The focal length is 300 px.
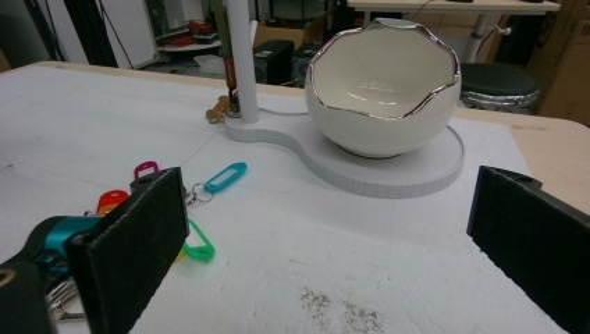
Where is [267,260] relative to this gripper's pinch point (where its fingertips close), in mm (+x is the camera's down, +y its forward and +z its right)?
(58, 94, -27)

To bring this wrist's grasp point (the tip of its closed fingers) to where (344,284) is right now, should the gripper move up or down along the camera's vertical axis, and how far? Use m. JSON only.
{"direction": "down", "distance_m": 0.068}

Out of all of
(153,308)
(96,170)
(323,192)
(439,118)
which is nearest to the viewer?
(153,308)

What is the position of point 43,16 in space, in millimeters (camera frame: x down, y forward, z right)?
(-523, 1044, -871)

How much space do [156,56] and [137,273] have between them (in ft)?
8.724

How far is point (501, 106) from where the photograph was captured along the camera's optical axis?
0.928 m

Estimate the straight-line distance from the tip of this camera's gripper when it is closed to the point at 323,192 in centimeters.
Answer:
15.3

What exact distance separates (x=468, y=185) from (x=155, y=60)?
2.573 metres

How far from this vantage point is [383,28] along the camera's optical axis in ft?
0.906

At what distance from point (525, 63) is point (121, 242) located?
8.626 feet

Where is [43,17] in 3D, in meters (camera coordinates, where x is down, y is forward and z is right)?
(-0.519, 1.046, -0.873)

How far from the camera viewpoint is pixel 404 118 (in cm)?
22.4

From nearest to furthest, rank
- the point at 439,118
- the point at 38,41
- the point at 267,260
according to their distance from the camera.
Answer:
the point at 267,260
the point at 439,118
the point at 38,41

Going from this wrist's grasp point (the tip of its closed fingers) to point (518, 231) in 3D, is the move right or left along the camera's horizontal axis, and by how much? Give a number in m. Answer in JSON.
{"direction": "right", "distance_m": 0.047}

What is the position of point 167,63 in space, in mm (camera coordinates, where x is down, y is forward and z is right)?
(-878, 2561, -1080)

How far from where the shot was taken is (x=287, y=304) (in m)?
0.181

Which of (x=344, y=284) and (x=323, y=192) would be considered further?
(x=323, y=192)

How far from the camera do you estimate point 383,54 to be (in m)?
0.294

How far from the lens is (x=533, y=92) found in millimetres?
928

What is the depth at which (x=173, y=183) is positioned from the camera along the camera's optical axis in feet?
0.273

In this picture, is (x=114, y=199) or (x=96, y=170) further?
(x=96, y=170)

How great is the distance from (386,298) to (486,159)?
20.1cm

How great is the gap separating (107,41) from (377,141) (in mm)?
1443

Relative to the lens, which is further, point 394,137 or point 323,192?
point 323,192

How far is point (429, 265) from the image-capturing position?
203 millimetres

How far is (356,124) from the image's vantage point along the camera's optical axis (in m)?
0.237

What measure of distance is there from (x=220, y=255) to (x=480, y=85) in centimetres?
103.7
